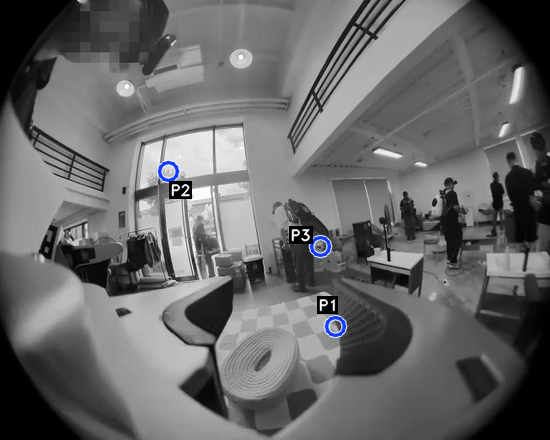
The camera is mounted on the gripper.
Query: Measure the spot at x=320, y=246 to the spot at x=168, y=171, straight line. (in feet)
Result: 16 ft
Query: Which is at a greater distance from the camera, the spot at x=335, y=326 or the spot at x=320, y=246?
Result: the spot at x=320, y=246
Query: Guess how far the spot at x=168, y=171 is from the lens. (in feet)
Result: 10 ft
